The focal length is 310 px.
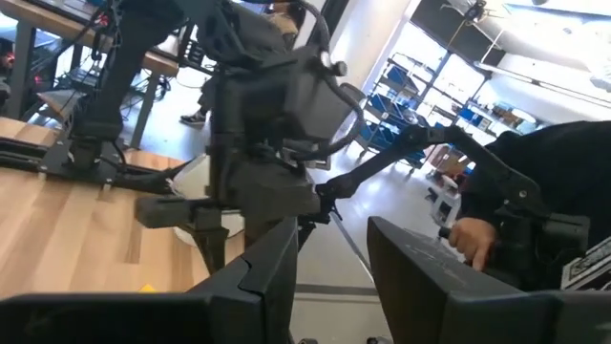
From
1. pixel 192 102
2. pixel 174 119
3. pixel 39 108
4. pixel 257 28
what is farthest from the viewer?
pixel 192 102

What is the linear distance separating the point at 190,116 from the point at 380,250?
335.3 centimetres

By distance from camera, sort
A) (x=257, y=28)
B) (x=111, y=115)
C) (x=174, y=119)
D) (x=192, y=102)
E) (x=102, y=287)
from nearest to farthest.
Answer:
(x=257, y=28) → (x=102, y=287) → (x=111, y=115) → (x=174, y=119) → (x=192, y=102)

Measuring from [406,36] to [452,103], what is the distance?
139.0cm

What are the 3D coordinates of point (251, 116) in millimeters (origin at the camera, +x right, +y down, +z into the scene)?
(-49, -52, 272)

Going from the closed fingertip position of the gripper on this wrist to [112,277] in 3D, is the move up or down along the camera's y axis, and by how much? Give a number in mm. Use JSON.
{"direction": "down", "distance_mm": 141}

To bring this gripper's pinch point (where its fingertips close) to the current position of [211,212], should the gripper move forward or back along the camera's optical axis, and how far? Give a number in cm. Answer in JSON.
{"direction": "forward", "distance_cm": 16.6}

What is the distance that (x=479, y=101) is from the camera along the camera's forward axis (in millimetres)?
5122

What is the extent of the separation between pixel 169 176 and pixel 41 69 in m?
1.826

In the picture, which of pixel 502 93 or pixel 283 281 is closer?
pixel 283 281

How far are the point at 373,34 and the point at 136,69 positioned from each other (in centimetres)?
432.1

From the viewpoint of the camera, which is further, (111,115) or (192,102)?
(192,102)

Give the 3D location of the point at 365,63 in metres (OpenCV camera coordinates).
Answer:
(0.823, -1.589, 4.404)

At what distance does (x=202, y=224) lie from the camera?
0.888 feet

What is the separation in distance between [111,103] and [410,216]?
12.275 feet

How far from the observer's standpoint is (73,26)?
1.533m

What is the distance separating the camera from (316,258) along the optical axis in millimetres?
2234

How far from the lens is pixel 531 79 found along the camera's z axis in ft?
15.399

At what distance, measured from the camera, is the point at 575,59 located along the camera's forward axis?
408.5 cm

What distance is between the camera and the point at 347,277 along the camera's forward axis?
2.199 m

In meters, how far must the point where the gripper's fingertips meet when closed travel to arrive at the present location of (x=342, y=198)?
0.791

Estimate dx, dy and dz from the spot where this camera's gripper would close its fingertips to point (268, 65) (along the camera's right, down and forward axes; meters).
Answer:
(-0.043, -0.113, 0.155)

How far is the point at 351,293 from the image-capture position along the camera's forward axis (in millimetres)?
2061

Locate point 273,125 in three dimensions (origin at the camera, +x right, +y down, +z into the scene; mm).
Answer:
(-29, -42, 263)

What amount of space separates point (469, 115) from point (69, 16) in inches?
209.74

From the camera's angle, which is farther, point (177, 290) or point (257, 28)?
point (177, 290)

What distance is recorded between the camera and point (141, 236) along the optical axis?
0.576 m
